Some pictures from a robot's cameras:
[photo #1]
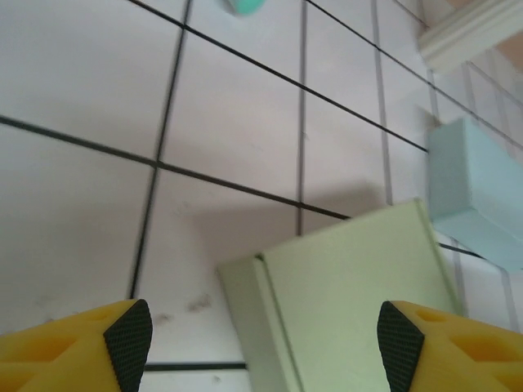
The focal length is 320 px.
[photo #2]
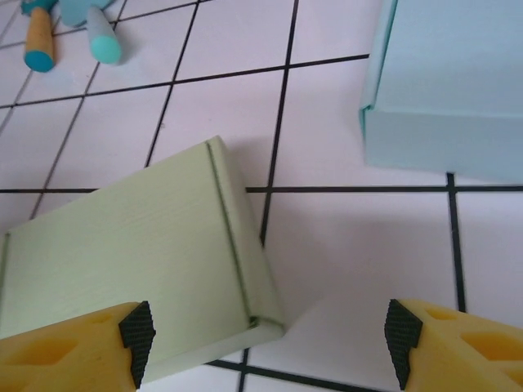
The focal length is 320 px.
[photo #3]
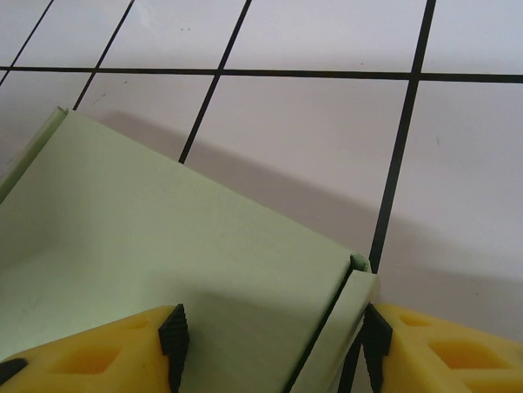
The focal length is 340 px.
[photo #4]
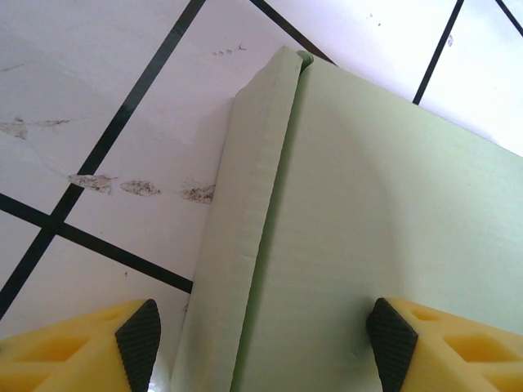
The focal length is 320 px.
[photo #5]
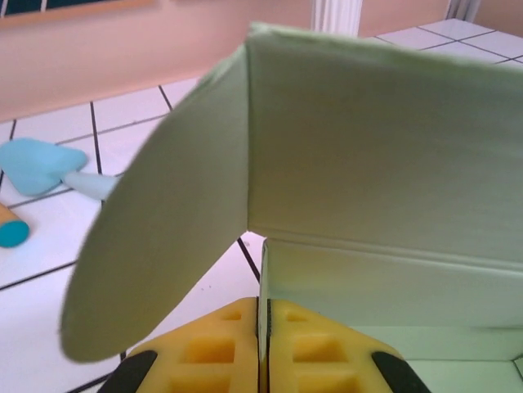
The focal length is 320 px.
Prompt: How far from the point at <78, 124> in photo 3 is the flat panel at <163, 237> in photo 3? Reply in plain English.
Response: Straight-line distance, the flat panel at <163, 237> in photo 3 to the point at <78, 124> in photo 3: 75mm.

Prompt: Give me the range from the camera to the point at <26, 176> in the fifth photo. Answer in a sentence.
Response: The photo places the point at <26, 176> in the fifth photo at a depth of 324mm.

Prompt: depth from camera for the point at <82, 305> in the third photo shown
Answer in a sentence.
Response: Measured from the camera, the point at <82, 305> in the third photo shown is 111mm away.

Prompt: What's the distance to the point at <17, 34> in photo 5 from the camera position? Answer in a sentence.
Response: The point at <17, 34> in photo 5 appears at a camera distance of 418mm.

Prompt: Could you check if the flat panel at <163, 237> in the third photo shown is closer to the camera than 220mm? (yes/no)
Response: Yes.

